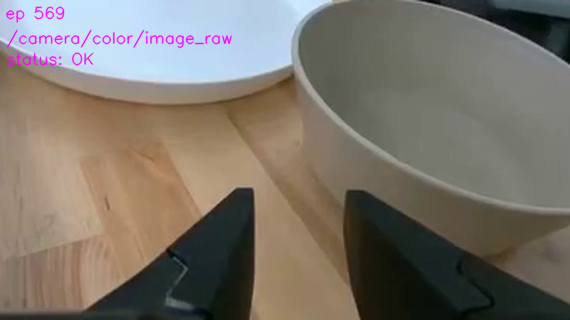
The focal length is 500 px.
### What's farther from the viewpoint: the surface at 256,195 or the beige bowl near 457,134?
beige bowl near 457,134

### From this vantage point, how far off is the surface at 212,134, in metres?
0.281

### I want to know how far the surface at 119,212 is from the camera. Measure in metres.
0.229

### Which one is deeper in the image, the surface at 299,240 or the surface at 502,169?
surface at 502,169

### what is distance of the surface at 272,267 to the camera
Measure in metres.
0.230

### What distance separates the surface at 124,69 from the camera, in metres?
0.305

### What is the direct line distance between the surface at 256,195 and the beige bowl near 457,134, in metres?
0.140

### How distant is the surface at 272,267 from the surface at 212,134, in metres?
0.089

